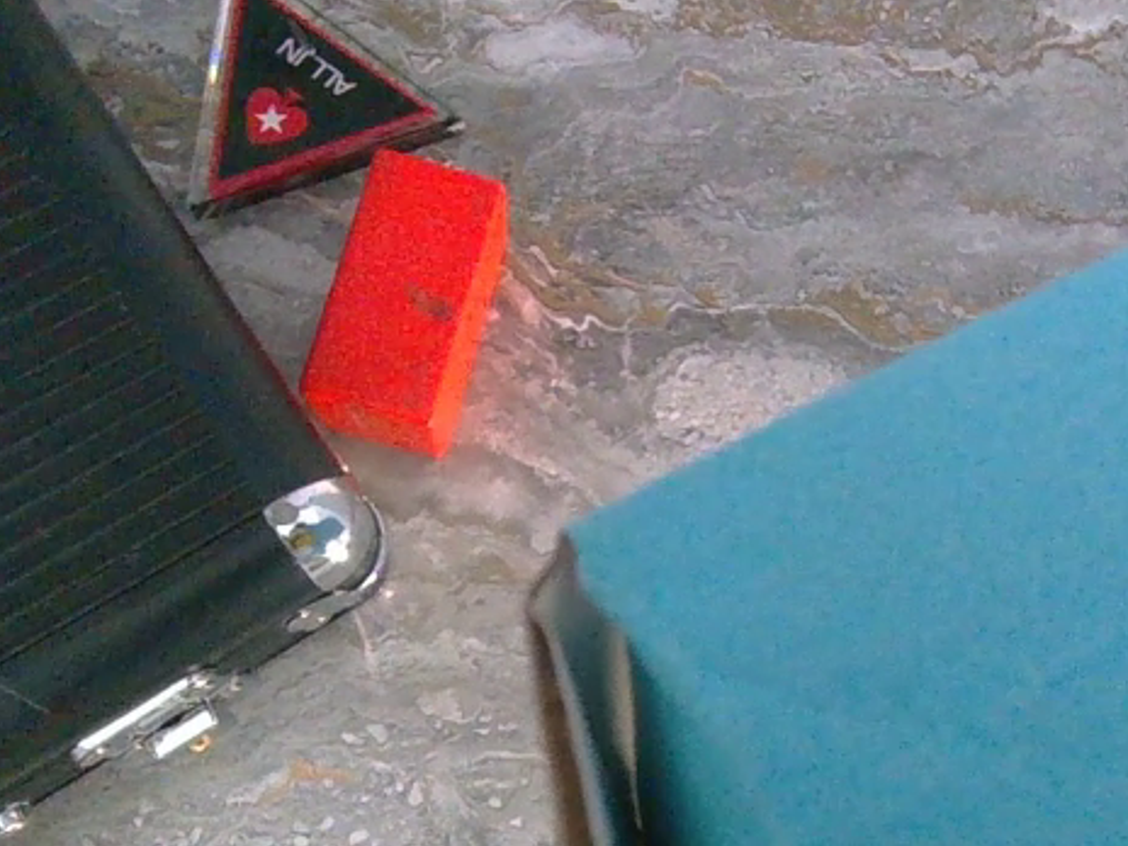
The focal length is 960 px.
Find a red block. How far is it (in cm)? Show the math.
Pixel: (404, 300)
Edges: (367, 442), (448, 167)
Size in the image = √((448 − 367)² + (442 − 167)²) = 287 px
Physical size ≈ 6.5 cm
Depth = focal length × physical size / size in the image = 960 × 6.5 / 287 = 21.7 cm
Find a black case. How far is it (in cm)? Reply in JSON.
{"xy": [69, 395], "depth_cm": 16.0}
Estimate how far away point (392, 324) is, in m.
0.207
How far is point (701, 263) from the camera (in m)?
0.254
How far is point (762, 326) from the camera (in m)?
0.254
